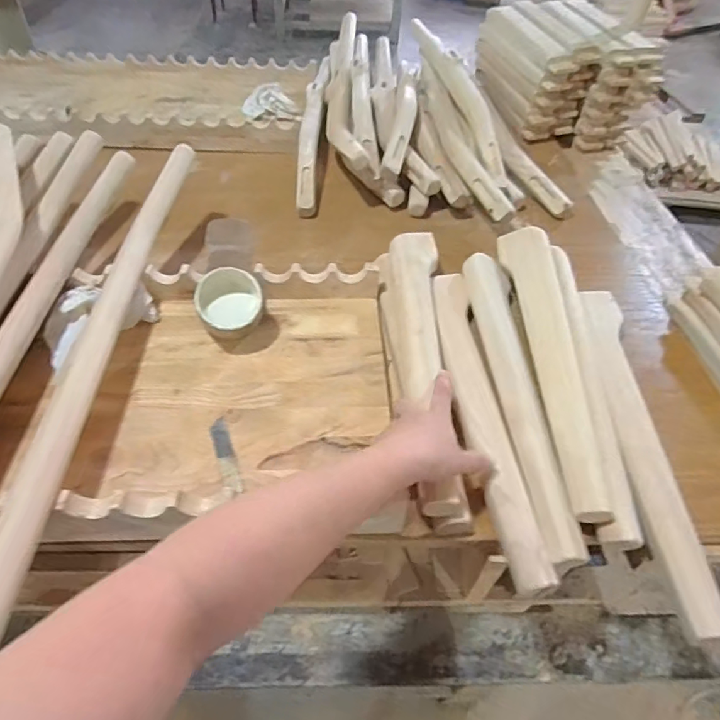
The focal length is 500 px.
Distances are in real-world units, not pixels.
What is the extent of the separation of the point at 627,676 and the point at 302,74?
131.6 centimetres

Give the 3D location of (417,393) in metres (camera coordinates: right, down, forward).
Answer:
(0.063, 0.037, 0.558)

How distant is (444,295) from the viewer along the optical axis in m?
0.698

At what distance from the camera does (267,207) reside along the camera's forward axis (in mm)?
902

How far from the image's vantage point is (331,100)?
1.043 m

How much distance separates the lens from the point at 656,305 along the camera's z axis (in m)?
0.726

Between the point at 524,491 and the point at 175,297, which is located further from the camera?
the point at 175,297

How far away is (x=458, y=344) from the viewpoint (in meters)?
0.638

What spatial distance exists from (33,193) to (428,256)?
584 millimetres

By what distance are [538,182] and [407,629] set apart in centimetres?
73.5

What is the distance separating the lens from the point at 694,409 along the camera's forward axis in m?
0.611

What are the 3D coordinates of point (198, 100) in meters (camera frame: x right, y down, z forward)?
(-0.379, -0.608, 1.142)

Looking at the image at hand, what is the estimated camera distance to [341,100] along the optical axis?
39.68 inches

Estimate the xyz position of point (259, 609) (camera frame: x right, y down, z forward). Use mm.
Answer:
(-60, 148, 301)

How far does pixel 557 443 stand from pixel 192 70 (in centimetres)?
120.4

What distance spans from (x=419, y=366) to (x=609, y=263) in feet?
1.368

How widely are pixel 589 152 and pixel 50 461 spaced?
1.113 m

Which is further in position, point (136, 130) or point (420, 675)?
point (136, 130)

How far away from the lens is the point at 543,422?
549mm

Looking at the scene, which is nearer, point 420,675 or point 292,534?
point 292,534

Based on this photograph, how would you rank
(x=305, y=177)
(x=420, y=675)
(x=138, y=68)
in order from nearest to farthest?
(x=420, y=675) → (x=305, y=177) → (x=138, y=68)

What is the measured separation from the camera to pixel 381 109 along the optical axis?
40.60 inches

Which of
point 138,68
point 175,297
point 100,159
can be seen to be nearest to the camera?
point 175,297
